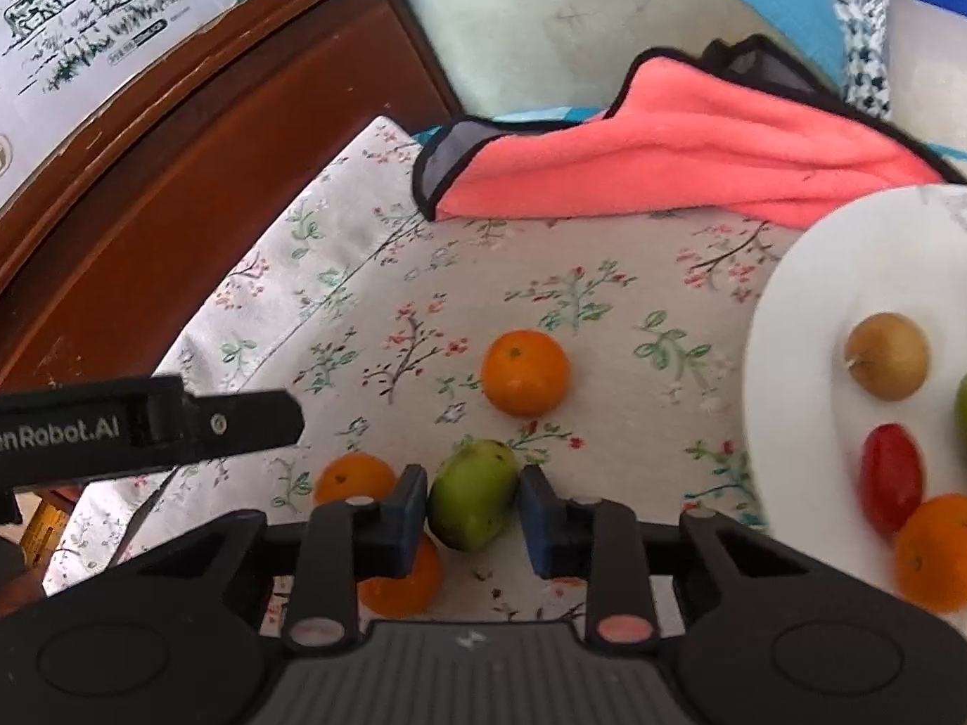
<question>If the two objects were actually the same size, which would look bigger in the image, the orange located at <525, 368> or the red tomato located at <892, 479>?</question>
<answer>the red tomato</answer>
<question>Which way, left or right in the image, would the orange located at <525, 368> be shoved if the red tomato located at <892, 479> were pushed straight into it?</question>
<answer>left</answer>
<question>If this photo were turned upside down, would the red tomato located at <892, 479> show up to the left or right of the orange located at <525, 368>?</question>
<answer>left</answer>
